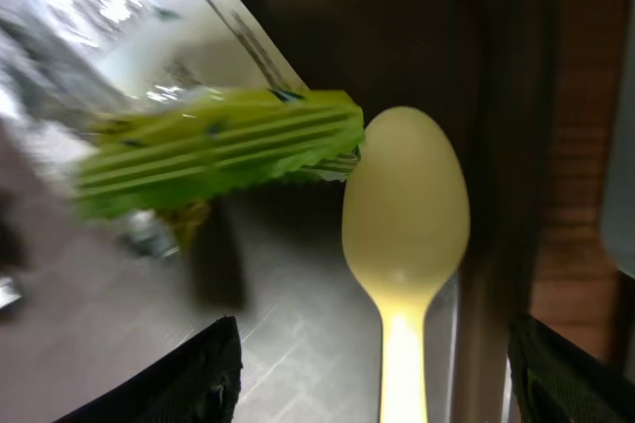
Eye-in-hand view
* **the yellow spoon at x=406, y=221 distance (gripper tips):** 33 mm
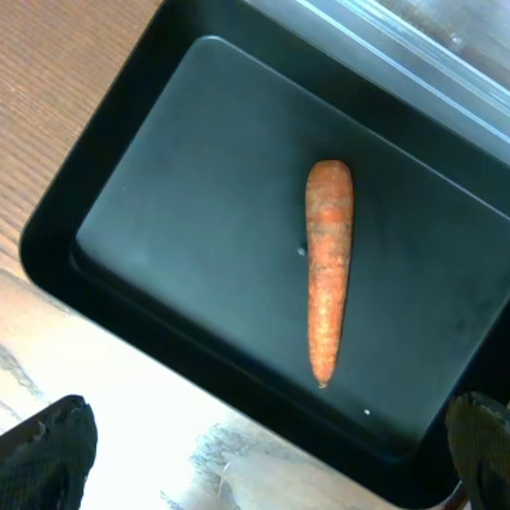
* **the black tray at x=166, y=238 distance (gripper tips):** 199 mm
